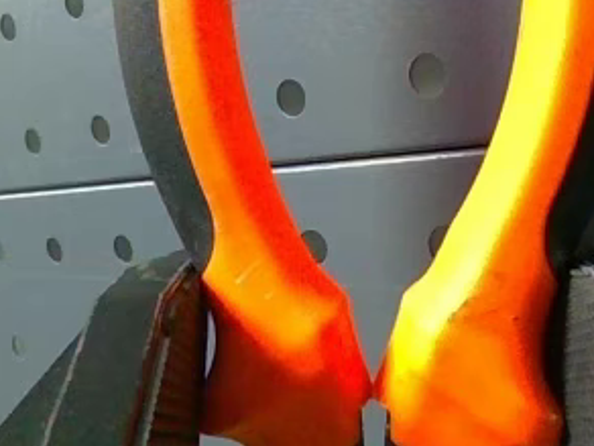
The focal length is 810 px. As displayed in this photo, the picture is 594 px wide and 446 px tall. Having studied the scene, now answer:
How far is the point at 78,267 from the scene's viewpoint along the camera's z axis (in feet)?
0.564

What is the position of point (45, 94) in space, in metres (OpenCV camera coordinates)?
(-0.052, -0.027, 0.165)

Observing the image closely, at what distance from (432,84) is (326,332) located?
44 millimetres

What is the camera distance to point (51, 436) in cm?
6.6

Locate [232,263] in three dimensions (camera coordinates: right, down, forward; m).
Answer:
(-0.007, 0.004, 0.083)

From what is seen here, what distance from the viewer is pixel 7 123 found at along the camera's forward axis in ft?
0.578

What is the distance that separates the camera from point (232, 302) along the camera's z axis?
0.275ft

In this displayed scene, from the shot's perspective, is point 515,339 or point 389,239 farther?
point 389,239

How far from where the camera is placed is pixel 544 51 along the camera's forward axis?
79mm

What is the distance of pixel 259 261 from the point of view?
0.270 feet

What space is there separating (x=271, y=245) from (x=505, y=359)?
2.6 cm

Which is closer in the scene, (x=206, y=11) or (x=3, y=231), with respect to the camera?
(x=206, y=11)

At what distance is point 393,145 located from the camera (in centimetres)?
11.7

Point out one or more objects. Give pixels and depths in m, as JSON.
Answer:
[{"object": "pliers", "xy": [234, 147], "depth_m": 0.080}]

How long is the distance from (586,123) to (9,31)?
0.427ft

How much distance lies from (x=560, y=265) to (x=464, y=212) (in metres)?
0.012

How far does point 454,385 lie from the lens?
82 millimetres

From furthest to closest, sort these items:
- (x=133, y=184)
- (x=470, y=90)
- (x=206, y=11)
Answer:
(x=133, y=184)
(x=470, y=90)
(x=206, y=11)
